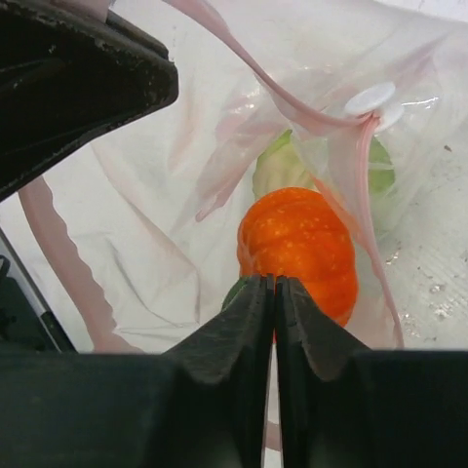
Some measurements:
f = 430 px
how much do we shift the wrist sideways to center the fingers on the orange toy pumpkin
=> right by 0.4 in
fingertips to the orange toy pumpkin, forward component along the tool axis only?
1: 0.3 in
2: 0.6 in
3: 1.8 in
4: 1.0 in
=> 3: 1.8 in
